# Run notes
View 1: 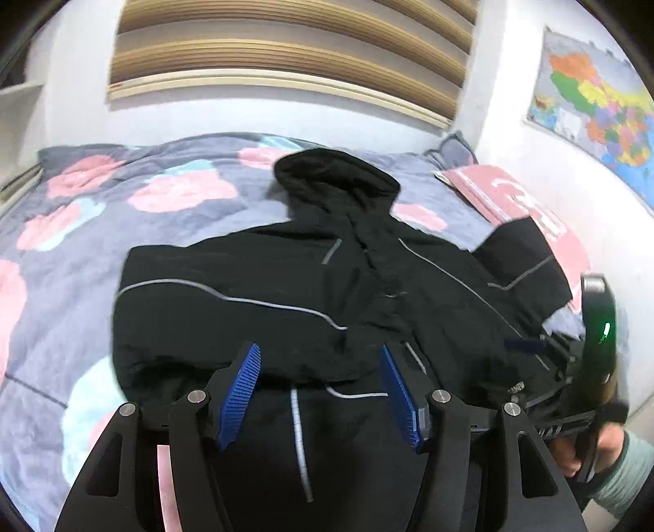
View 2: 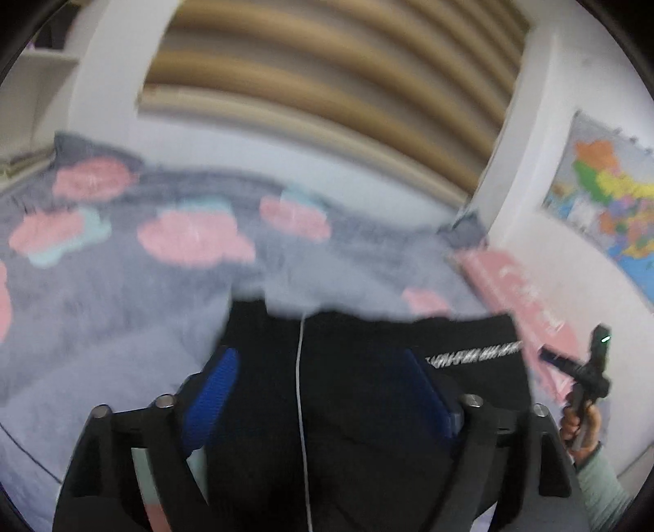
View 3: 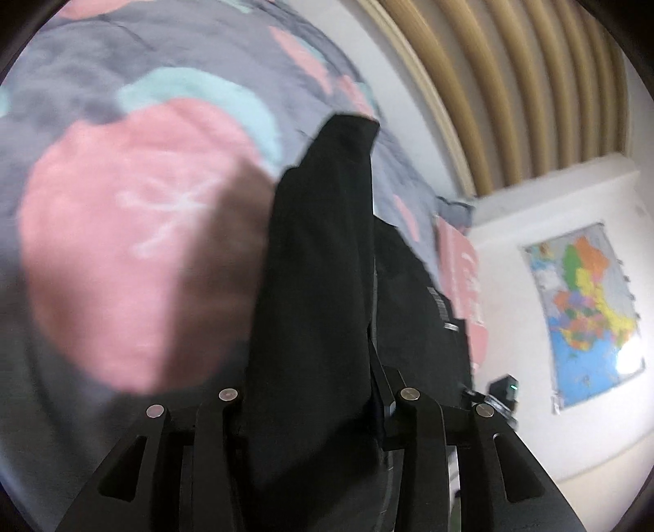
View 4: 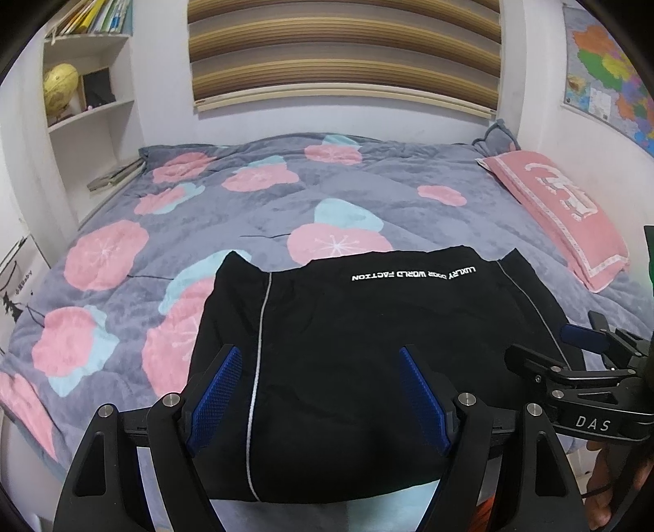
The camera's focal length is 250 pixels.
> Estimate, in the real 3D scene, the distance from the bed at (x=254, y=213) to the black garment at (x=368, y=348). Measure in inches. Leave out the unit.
18.8
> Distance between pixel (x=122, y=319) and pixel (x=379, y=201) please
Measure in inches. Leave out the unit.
25.9
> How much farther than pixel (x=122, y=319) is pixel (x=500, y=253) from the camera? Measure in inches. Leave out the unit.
5.2
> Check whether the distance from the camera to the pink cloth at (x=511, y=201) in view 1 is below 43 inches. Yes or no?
yes
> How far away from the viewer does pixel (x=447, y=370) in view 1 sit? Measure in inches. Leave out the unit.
10.2
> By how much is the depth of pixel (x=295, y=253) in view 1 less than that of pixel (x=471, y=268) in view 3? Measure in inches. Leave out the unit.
25.4
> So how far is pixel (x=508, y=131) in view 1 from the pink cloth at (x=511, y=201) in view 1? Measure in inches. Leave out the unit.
21.0
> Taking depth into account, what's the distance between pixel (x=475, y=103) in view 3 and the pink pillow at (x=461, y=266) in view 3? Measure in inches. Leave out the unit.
28.7
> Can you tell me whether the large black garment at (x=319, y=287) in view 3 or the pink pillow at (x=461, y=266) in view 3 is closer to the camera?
large black garment
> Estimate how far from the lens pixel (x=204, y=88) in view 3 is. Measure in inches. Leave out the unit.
6.8
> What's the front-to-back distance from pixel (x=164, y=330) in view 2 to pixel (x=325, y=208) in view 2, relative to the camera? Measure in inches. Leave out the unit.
22.3
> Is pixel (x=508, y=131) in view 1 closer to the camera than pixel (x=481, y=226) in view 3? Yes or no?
yes
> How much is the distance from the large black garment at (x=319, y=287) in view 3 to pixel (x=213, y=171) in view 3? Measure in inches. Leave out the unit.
5.2
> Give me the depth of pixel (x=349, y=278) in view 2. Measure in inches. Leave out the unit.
22.0
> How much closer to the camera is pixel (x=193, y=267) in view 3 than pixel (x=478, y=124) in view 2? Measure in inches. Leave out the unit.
26.4
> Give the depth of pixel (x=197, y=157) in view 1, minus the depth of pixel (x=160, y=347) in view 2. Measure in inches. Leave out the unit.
13.8
